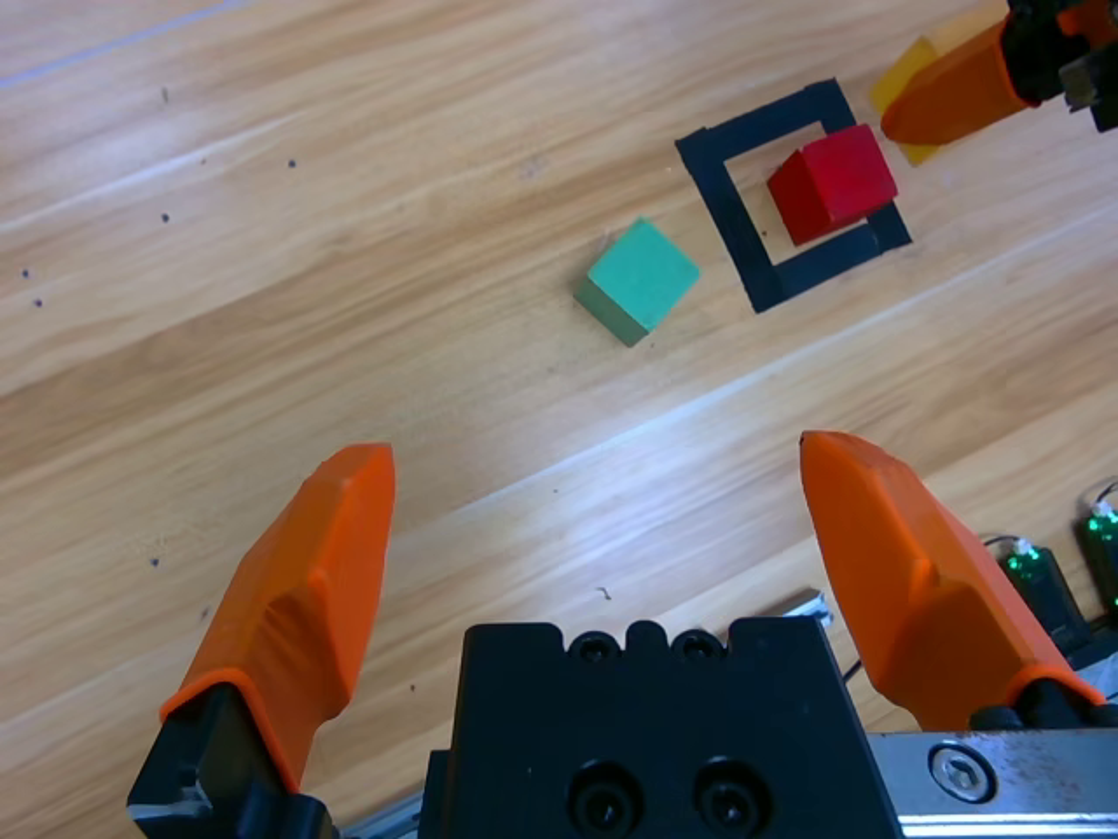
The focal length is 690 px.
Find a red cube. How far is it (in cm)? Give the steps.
Position in the image: (835, 182)
Edge pixels: (813, 142), (849, 223)
Span in pixels = √((849 − 813)² + (223 − 142)²) = 89 px
Actual span ≈ 4.3 cm
Distance = focal length × actual span / span in pixels = 690 × 4.3 / 89 = 33.3 cm
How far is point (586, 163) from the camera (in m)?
0.361
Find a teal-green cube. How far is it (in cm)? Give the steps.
Position in the image: (641, 275)
Edge pixels: (601, 323), (673, 244)
Span in pixels = √((673 − 601)² + (323 − 244)²) = 107 px
Actual span ≈ 5.1 cm
Distance = focal length × actual span / span in pixels = 690 × 5.1 / 107 = 32.9 cm
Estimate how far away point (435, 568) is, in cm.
33.7
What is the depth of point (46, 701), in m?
0.313
